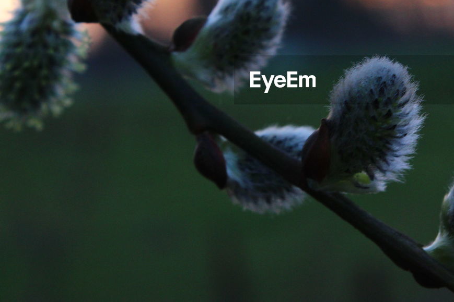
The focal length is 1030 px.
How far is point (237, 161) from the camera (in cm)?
20.0
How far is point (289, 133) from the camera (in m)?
0.20
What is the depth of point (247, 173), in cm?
19.8
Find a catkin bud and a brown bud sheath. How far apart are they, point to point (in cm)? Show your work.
Catkin bud: pixel (367, 129), depth ≈ 16.5 cm
Brown bud sheath: pixel (317, 153), depth ≈ 16.7 cm
Gap in the image plane ≈ 0.9 cm
Depth gap = 16.7 - 16.5 = 0.2 cm
Total distance = √(gap in the image plane² + depth gap²) = √(0.9² + 0.2²) = 0.9 cm
